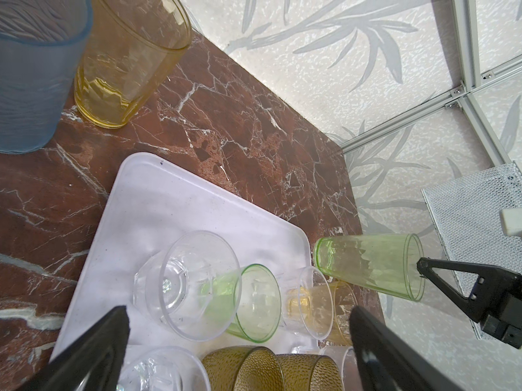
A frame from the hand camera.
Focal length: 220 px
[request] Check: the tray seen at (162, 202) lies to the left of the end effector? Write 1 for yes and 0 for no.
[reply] 1
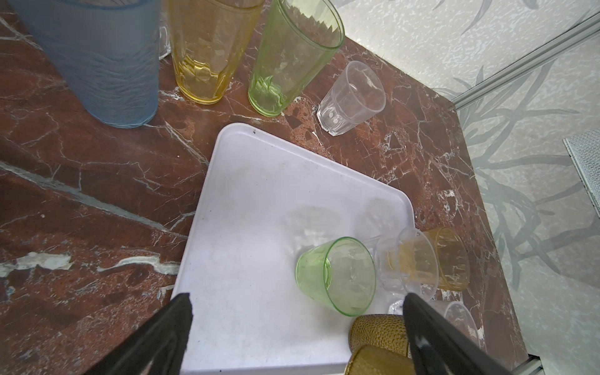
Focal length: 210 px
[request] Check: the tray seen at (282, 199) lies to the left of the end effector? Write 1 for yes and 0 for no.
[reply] 1
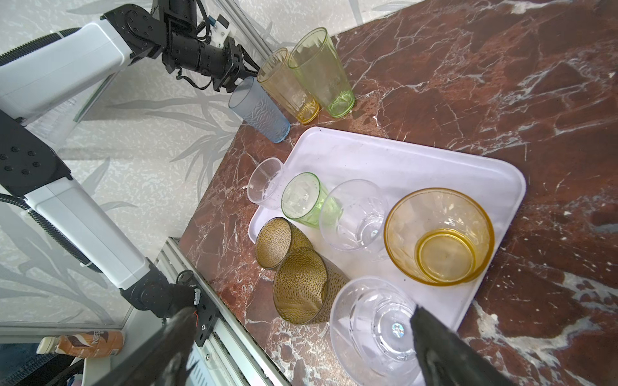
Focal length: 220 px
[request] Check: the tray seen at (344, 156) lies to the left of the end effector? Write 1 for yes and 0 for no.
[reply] 0
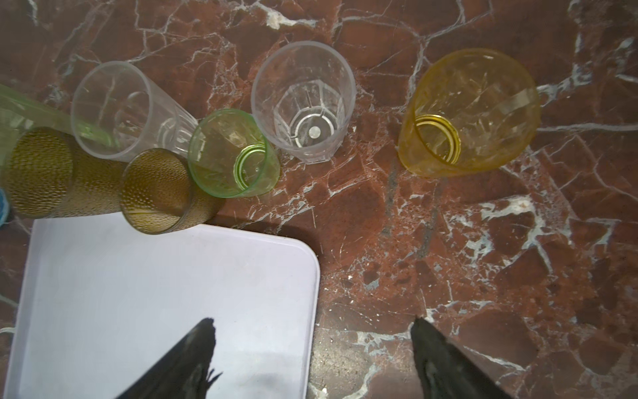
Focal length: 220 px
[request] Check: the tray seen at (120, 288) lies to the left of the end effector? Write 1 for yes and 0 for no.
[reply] 1
